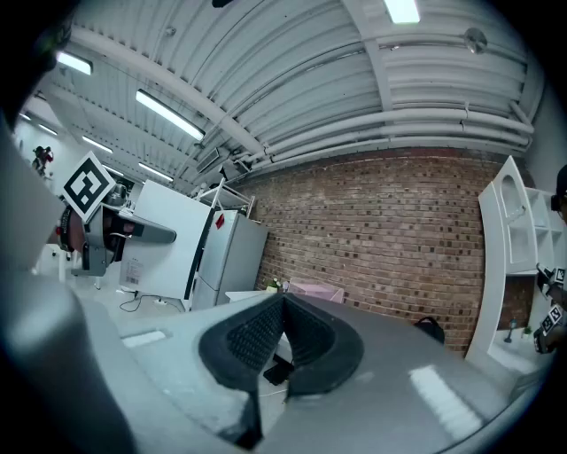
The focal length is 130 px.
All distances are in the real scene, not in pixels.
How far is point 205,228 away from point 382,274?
1255 millimetres

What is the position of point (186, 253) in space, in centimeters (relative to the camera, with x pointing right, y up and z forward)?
(-18.1, -4.9, 21.7)

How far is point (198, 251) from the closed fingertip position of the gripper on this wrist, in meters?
0.200

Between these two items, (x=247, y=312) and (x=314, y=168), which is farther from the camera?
(x=314, y=168)

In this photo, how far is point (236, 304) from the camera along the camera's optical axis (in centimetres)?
8.1

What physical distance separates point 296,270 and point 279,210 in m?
0.828

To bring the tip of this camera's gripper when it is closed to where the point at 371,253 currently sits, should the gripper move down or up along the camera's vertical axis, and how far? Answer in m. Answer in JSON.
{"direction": "down", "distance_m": 0.174}

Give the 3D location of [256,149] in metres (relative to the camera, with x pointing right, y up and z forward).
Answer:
(-0.445, 1.278, 2.003)

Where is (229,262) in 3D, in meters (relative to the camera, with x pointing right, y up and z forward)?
(-0.556, -0.372, 1.310)

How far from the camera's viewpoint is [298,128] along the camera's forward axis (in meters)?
1.639

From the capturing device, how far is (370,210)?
113.7 cm

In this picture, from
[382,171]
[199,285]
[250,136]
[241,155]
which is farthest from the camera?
[241,155]

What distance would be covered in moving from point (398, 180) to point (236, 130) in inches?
86.53

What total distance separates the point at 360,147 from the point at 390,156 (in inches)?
15.14

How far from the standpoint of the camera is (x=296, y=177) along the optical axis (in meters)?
1.822

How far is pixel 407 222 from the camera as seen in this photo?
35.84 inches

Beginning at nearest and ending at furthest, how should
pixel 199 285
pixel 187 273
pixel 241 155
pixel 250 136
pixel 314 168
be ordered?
pixel 187 273 < pixel 199 285 < pixel 314 168 < pixel 250 136 < pixel 241 155

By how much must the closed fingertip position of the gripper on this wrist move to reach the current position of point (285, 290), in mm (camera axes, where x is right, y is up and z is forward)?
(30, -633, 1265)

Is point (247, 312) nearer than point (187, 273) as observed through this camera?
Yes

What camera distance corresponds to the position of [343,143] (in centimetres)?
132.8

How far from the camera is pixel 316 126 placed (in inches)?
60.58

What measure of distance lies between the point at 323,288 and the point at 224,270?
983 mm

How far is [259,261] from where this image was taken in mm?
1651

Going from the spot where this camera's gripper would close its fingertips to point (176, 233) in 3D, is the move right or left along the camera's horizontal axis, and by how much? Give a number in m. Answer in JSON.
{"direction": "left", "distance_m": 0.183}

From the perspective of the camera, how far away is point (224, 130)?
169.9cm

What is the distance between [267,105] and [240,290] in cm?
231.8

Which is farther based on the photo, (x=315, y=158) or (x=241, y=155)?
(x=241, y=155)
